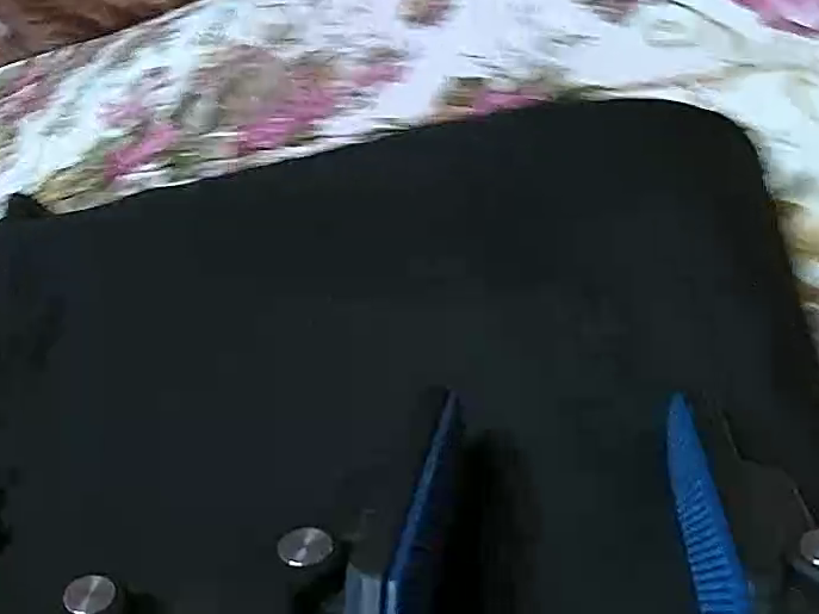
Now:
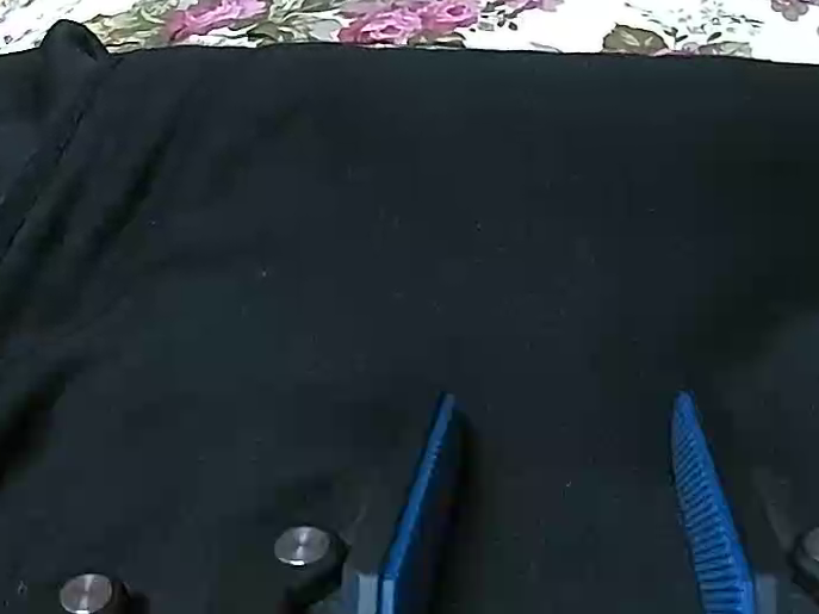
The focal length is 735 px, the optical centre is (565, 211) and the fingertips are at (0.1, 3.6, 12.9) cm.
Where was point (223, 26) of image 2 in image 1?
[145, 163]
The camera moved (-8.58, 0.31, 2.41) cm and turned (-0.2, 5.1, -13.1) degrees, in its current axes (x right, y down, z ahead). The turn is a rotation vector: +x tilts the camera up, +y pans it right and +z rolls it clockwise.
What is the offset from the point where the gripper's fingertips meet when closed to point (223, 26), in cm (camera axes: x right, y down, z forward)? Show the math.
Same point in image 1: (145, 163)
Lens distortion: too large to triangulate
Depth by eye ≈ 30.0 cm
Right of the camera ≈ -15.5 cm
Down from the camera ≈ -8.4 cm
From the fingertips = (right, down, depth) − fingertips = (-15.5, -8.4, 30.0) − (0.1, 3.6, 12.9) = (-15.6, -12.0, 17.1) cm
Between the fingers? no
